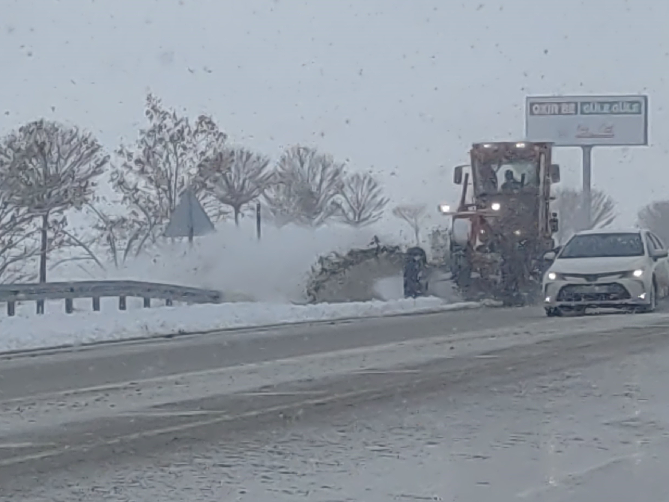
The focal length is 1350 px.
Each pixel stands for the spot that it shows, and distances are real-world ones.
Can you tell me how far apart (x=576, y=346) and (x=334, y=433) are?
7233 millimetres

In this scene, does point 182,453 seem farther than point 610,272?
No

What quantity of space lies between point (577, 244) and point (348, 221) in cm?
4430

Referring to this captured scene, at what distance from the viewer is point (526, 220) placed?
28636mm

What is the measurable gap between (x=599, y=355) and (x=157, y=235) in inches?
1473

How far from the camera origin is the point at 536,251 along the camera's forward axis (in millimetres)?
28811

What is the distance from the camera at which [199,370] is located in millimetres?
14772

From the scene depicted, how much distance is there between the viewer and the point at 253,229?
138 feet

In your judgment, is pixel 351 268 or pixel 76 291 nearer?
pixel 76 291

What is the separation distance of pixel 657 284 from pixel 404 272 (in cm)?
741

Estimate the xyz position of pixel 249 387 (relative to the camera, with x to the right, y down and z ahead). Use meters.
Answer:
(-0.80, 1.30, 12.89)

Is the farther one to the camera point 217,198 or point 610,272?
point 217,198

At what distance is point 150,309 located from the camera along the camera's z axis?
1039 inches

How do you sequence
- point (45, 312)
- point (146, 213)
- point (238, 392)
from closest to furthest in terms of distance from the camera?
point (238, 392) < point (45, 312) < point (146, 213)

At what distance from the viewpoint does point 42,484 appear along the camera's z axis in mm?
8045

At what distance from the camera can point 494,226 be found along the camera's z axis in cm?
2871

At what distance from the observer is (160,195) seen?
5074cm

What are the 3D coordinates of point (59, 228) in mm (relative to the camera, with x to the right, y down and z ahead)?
(-10301, -859, 51300)

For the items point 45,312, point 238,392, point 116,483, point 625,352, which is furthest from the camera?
point 45,312

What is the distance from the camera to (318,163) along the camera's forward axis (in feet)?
224

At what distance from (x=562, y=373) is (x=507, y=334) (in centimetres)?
547

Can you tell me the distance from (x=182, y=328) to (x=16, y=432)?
12.0 m

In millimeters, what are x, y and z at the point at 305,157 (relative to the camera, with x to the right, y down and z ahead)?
(-1473, -4718, 68407)
